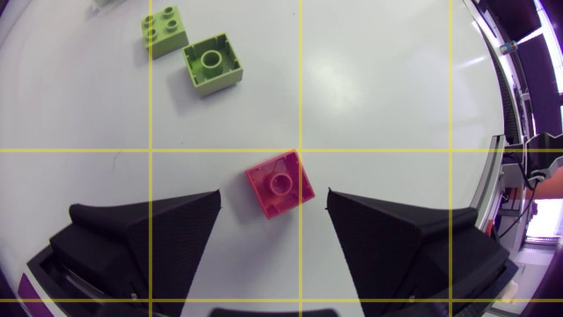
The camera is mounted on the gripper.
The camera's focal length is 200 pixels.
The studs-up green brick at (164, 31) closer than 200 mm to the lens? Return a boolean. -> true
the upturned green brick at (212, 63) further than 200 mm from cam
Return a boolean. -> false
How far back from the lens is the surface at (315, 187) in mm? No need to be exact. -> 139
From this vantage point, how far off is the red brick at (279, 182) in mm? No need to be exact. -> 118
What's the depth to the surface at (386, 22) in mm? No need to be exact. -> 176
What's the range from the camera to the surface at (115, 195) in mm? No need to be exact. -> 110
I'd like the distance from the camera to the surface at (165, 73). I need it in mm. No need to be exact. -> 126
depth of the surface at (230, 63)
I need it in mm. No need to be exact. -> 125
